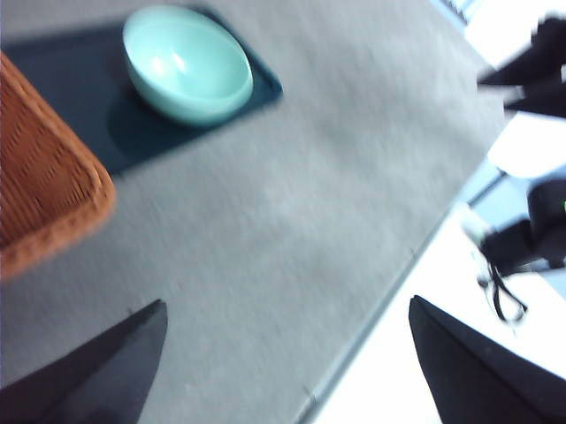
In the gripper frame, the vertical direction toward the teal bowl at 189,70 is up.
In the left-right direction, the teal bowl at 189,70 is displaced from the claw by 0.111 m to the left.
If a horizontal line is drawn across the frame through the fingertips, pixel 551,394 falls below it.
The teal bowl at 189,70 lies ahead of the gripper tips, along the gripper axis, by 0.364 m.
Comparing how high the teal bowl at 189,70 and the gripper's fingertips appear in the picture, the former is higher.
